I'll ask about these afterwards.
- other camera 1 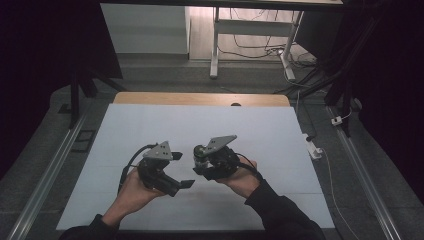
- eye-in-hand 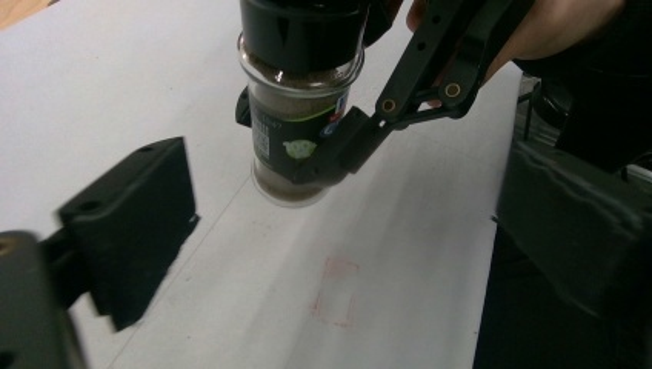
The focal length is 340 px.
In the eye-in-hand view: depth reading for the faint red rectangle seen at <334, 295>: 228 millimeters
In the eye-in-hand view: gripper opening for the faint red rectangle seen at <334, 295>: 23 millimeters
